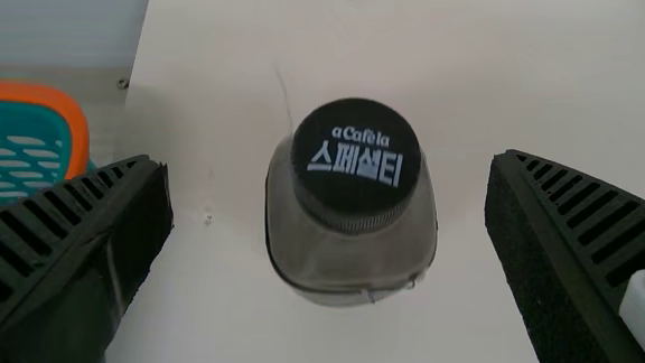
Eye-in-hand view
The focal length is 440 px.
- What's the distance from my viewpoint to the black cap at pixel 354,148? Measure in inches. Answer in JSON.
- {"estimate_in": 5.0}
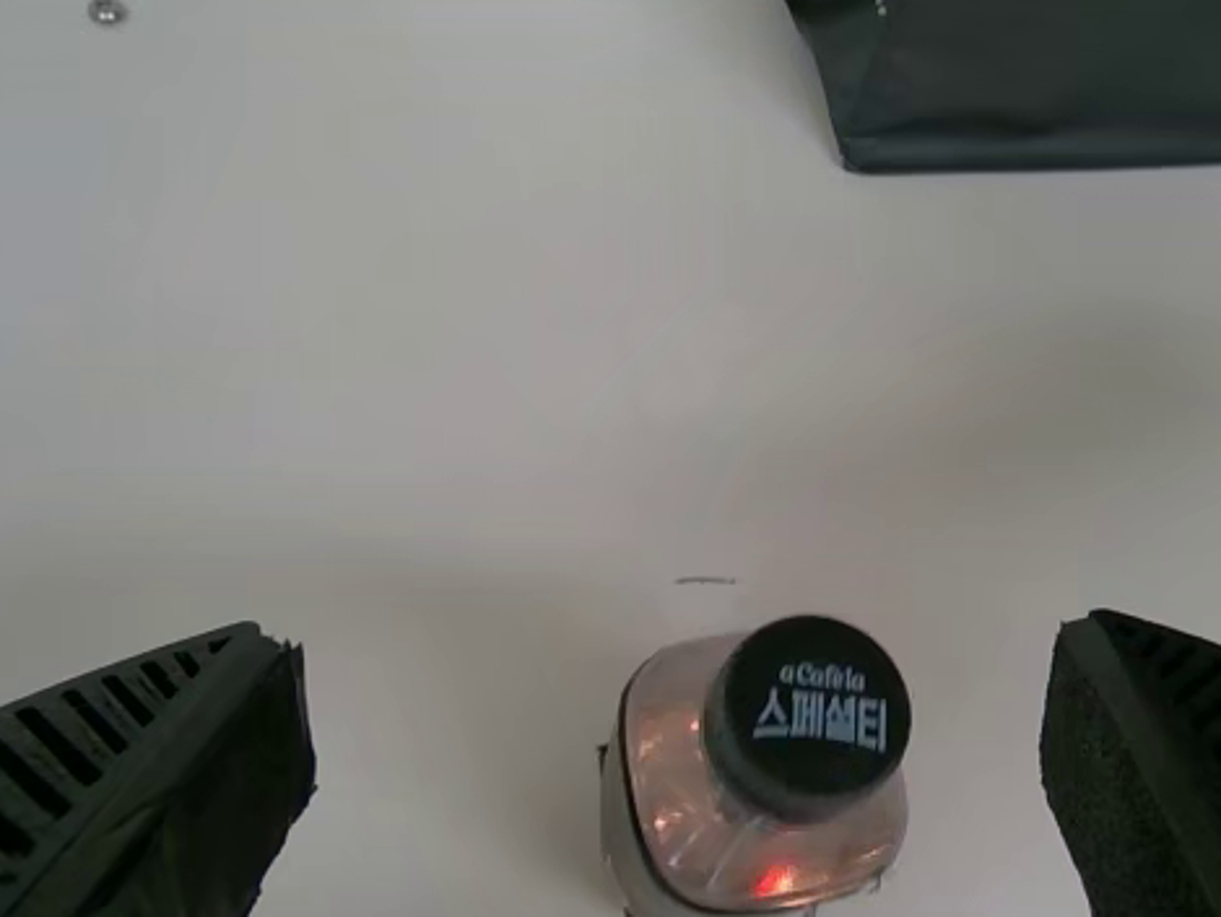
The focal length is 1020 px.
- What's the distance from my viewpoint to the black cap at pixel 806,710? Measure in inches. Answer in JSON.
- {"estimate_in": 7.7}
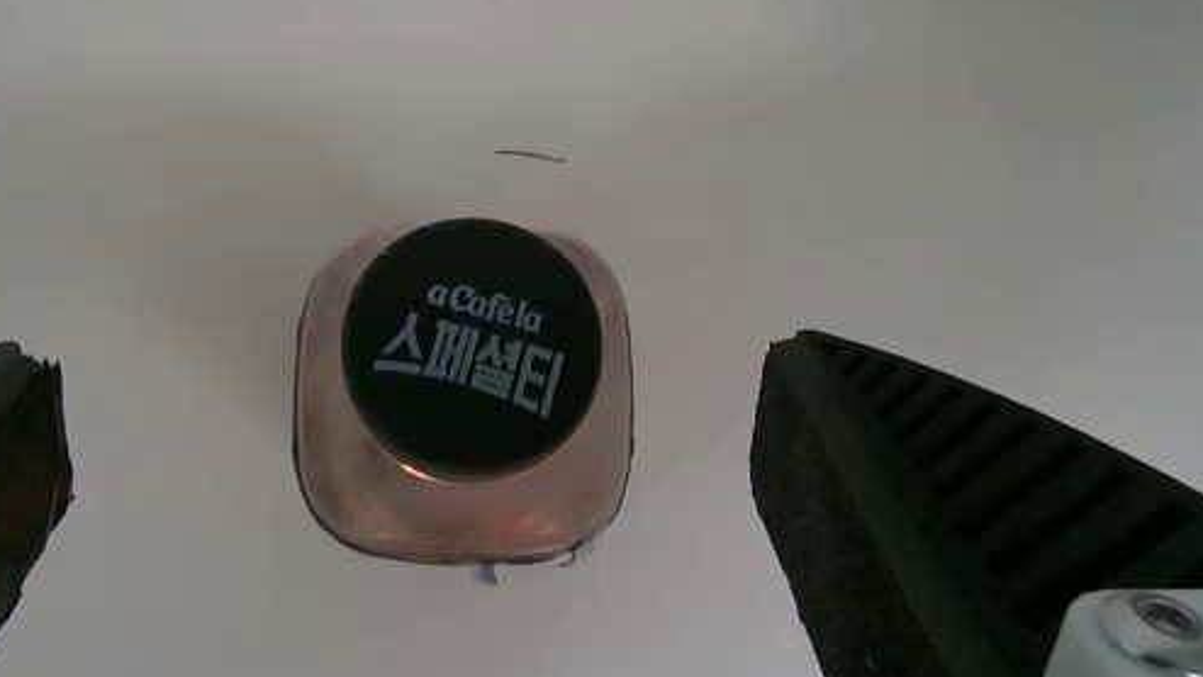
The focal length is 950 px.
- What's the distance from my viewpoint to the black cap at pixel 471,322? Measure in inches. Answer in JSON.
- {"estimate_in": 5.4}
